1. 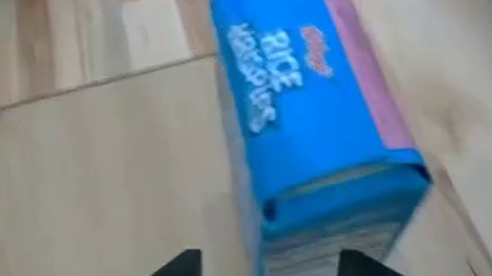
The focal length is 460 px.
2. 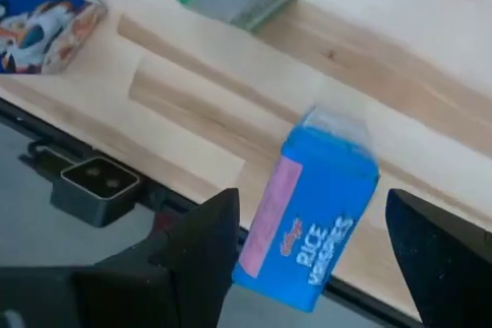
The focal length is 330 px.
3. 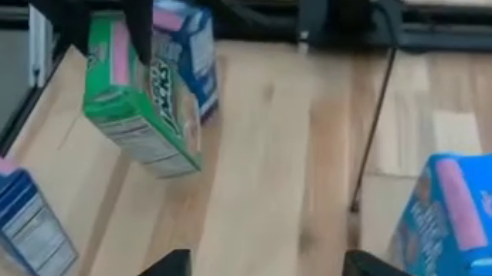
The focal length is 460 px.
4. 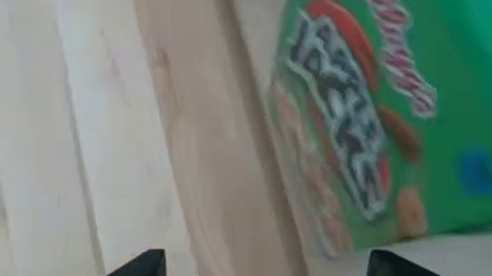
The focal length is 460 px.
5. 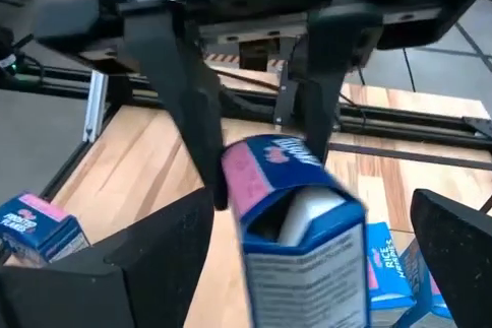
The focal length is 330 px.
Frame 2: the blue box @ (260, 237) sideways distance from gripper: left: 0.02m
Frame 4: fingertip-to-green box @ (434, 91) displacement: right: 0.02m, then up: 0.04m, then back: 0.02m
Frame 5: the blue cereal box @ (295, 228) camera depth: 0.09m
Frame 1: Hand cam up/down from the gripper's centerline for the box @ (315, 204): up
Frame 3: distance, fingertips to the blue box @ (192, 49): 0.35m
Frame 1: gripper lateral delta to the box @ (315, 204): right: 0.01m
